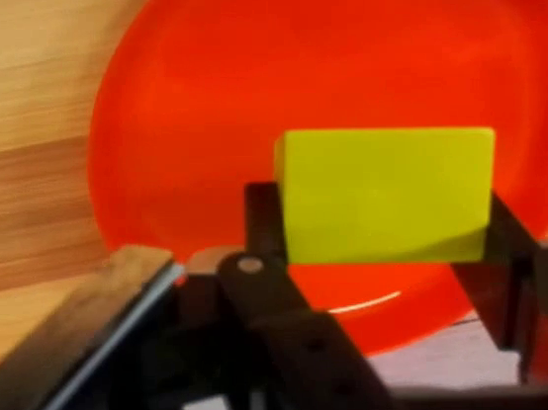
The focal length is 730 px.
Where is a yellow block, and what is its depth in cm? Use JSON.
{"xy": [386, 189], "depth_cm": 14.6}
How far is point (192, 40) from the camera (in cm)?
26.2
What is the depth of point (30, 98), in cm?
27.0
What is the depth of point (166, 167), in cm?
28.2
